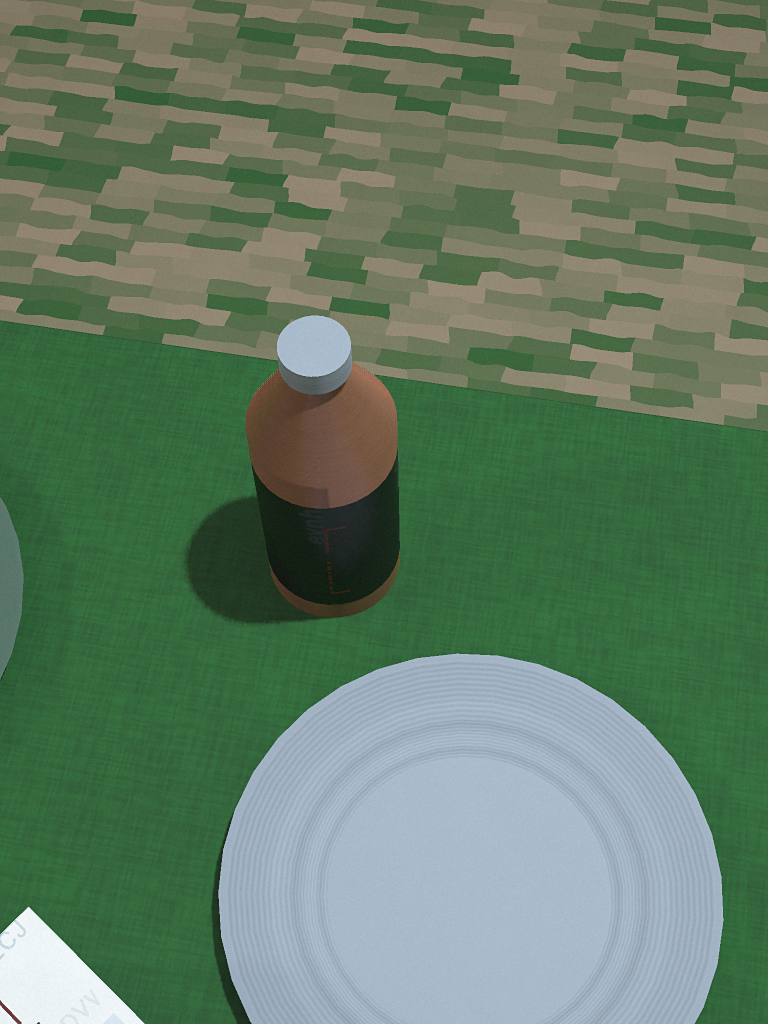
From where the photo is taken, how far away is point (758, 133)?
2144 mm

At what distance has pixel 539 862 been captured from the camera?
712 mm

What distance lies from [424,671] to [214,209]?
145.5 centimetres

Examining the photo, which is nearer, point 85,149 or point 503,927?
point 503,927

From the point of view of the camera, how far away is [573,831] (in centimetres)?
71.8

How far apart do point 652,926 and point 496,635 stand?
0.523 ft

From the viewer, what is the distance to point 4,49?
224.6 centimetres

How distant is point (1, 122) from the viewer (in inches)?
85.76

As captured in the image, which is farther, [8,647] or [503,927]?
[8,647]

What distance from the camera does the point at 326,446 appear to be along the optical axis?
25.70 inches

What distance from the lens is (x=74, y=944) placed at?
701 mm

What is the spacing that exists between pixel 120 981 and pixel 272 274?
1.45 metres

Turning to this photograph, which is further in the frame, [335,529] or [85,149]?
[85,149]

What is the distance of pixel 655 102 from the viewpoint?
85.63 inches

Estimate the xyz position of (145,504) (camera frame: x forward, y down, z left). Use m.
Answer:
(0.811, -0.004, 0.124)

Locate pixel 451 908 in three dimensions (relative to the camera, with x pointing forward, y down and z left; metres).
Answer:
(0.702, 0.178, -0.030)

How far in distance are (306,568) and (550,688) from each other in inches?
5.08
